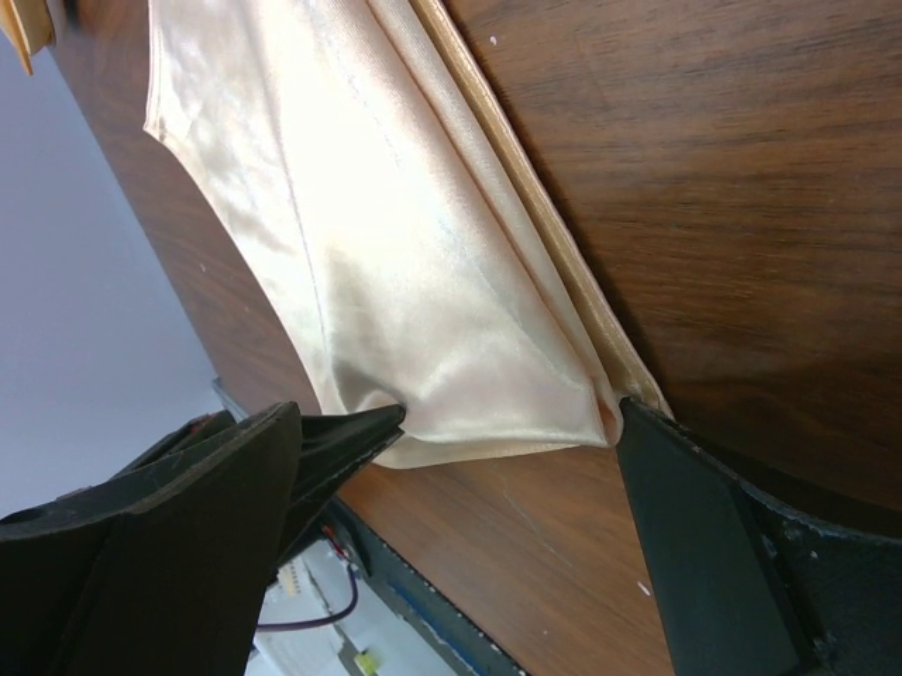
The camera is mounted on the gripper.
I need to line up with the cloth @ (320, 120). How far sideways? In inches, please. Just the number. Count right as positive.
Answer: -1.8
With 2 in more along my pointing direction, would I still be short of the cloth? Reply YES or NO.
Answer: YES
